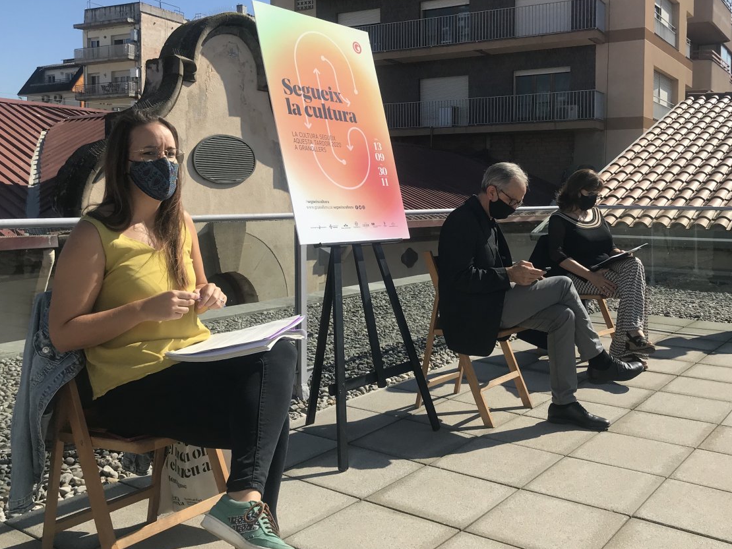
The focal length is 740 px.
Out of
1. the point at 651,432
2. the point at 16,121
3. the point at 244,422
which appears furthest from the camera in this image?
the point at 16,121

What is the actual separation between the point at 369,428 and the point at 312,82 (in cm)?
185

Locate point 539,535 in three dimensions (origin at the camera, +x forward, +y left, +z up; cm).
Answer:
(268, -63, -95)

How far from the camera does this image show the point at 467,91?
1013 inches

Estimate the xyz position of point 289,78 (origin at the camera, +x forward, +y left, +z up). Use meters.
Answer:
(3.43, 0.36, 0.92)

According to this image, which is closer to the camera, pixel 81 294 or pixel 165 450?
pixel 81 294

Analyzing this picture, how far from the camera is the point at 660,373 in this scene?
16.6 feet

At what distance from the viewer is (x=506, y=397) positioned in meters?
4.54

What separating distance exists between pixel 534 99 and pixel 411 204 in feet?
25.5

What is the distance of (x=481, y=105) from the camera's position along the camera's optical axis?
2504 cm

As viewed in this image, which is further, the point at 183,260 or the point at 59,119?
the point at 59,119

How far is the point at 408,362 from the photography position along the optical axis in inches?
158

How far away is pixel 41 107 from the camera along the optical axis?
21.2 meters

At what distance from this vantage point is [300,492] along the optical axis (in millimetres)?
3141

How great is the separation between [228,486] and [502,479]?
1416 mm

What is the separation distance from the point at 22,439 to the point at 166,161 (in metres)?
1.02

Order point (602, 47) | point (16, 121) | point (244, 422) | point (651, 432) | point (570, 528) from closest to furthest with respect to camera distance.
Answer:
point (244, 422), point (570, 528), point (651, 432), point (16, 121), point (602, 47)

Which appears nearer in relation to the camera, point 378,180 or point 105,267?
point 105,267

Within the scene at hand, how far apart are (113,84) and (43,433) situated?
66.4 meters

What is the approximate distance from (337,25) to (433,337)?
6.12 ft

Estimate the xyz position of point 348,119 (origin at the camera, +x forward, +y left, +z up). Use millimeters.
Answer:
(3784, 90, 798)

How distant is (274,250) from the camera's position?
462 centimetres

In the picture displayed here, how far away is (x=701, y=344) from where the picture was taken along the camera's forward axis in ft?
19.6
